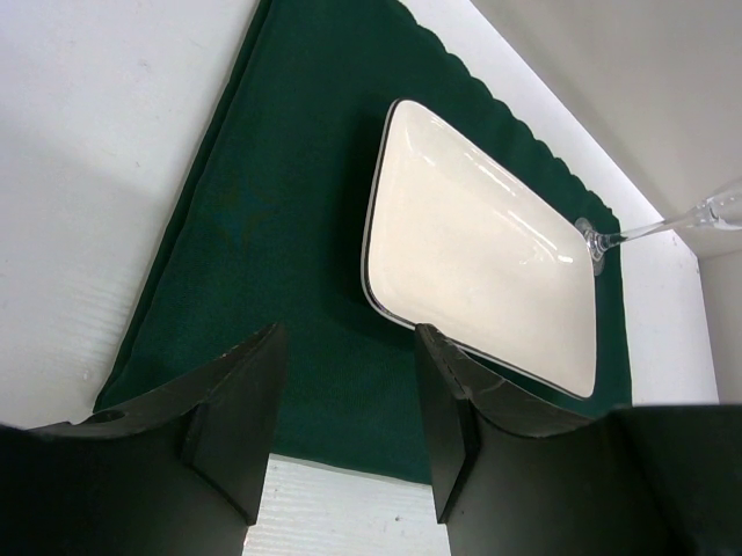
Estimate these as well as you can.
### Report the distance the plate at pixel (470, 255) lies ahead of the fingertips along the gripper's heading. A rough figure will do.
Looks like 0.14 m.

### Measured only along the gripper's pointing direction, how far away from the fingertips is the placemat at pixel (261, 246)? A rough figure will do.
0.08 m ahead.

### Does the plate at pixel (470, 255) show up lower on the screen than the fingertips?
No.

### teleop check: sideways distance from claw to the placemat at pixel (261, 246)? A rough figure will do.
My estimate is 0.05 m left.

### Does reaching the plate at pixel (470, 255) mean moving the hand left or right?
Looks like right.

